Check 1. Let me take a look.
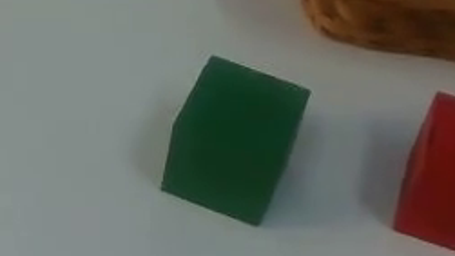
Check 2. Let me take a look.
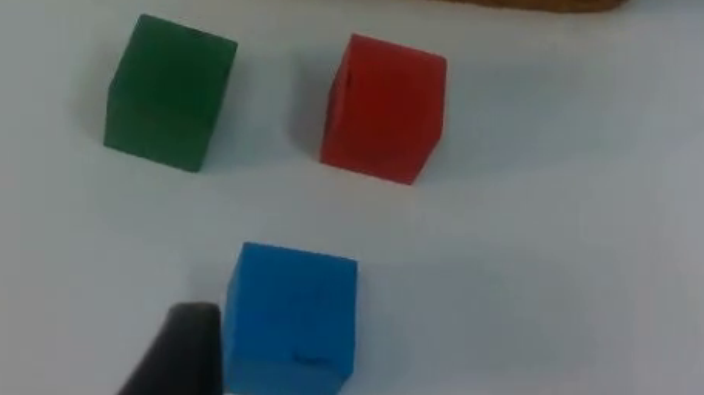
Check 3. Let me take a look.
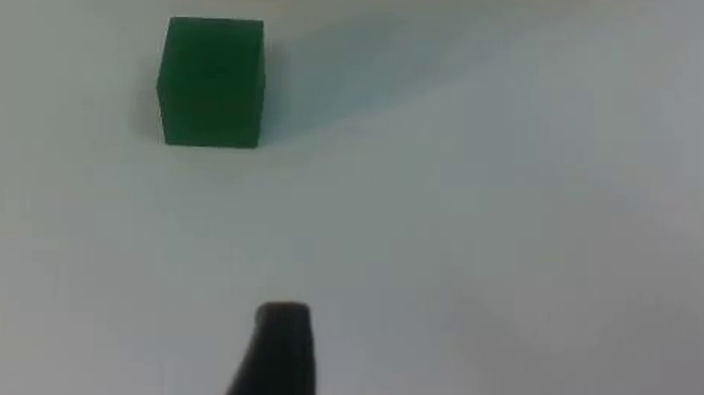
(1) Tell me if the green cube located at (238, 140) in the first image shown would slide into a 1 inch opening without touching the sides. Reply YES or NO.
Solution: NO.
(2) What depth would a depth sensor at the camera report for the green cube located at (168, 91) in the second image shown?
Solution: Roughly 17.0 inches from the viewpoint.
